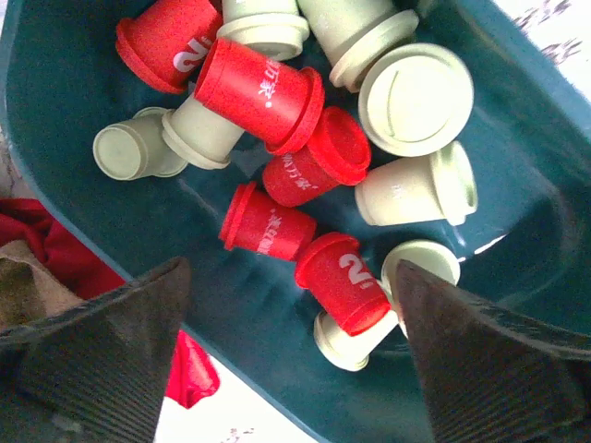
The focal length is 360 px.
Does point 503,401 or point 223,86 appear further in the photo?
point 223,86

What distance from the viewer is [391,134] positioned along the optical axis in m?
0.12

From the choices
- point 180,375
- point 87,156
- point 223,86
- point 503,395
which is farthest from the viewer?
point 180,375

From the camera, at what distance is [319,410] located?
0.582 feet

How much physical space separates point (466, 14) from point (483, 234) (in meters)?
0.11

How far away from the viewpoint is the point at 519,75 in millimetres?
93

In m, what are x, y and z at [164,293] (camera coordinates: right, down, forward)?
(-0.045, 0.024, 0.124)

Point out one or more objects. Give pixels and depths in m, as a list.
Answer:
- red capsule (343, 283): 0.163 m

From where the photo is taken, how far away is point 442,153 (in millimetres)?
134

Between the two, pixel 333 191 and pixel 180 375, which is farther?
pixel 180 375

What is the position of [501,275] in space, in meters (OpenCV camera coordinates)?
(0.102, 0.026, 0.176)

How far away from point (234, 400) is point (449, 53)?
279 mm

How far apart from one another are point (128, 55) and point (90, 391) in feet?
0.42

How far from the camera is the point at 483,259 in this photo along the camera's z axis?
0.579 feet

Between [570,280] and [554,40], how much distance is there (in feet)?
0.33

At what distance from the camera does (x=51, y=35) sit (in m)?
0.14

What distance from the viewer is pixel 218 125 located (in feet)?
0.51

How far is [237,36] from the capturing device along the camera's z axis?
131mm
